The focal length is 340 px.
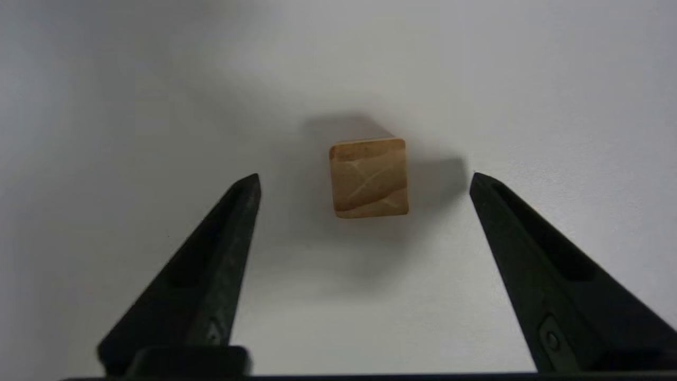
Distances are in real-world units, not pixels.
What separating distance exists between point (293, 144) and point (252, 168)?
0.065ft

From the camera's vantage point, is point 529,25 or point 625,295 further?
point 529,25

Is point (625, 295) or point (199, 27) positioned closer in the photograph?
point (625, 295)

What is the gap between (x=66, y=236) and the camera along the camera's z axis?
0.500ft

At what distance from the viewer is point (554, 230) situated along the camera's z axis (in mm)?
90

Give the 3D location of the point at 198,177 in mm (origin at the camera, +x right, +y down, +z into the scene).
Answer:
(-59, -7, 144)

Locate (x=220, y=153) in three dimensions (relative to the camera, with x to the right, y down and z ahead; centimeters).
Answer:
(-4.9, -1.6, 14.1)

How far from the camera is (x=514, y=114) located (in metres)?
0.13

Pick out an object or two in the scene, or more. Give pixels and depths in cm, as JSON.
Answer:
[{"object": "white table", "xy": [131, 106], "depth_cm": 14.0}, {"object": "tiny tan wooden cube", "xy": [368, 177], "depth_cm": 11.2}]

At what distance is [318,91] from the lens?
13.4 centimetres

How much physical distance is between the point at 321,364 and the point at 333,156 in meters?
0.10

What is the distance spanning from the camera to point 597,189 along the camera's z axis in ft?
0.44

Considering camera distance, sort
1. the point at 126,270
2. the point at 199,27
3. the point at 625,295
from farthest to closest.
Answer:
the point at 126,270 → the point at 199,27 → the point at 625,295

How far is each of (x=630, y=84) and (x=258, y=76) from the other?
14.3cm

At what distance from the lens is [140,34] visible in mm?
135

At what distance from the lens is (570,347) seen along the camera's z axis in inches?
2.82

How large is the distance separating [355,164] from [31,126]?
0.14 m

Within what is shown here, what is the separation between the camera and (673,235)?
13.6 cm
